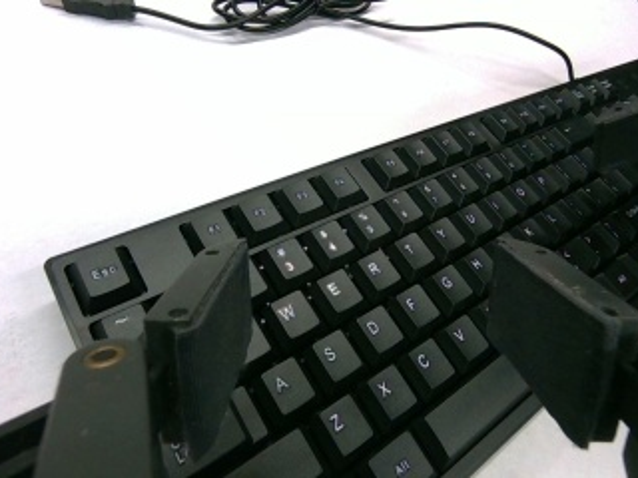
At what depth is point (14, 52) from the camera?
0.691 feet

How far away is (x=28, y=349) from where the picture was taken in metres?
0.142

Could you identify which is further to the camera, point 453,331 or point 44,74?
point 44,74

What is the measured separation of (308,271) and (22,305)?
96 mm

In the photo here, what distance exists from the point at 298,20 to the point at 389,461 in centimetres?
25.2

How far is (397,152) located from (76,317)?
0.478 feet

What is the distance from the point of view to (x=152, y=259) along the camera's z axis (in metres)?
0.148

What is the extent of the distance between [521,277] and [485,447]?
86mm

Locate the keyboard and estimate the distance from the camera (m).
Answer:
(433,230), 0.180 m

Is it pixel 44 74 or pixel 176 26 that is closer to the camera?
pixel 44 74

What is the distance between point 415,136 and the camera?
8.40 inches

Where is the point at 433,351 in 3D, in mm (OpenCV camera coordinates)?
(40, 40, 151)

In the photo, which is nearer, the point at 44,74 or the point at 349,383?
the point at 349,383

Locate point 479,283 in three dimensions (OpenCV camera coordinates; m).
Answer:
(0.065, 0.018, 0.171)

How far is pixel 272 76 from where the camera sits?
24.4 cm

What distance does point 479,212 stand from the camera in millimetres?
191

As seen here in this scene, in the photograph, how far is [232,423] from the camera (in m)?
0.125

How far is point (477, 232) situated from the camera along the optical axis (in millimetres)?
184
